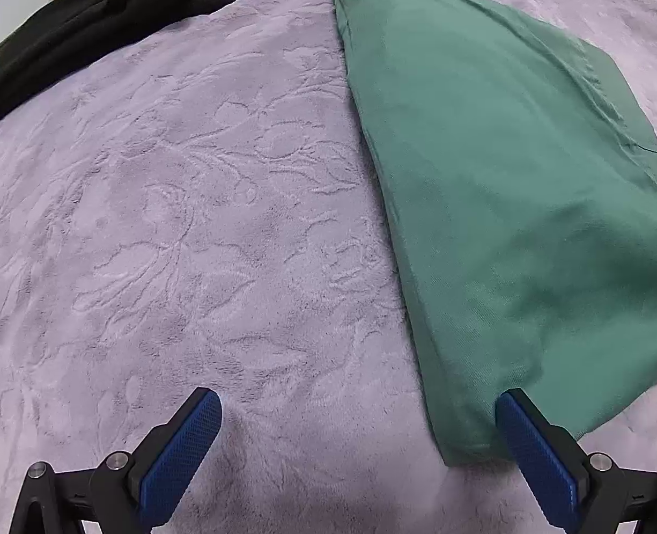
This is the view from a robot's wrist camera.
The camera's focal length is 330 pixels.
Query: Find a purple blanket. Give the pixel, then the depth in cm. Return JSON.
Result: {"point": [192, 250], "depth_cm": 15.7}
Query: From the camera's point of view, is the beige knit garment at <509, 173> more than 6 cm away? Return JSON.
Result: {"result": null}
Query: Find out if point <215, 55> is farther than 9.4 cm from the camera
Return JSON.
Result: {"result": true}
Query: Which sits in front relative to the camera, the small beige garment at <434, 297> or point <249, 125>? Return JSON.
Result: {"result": null}
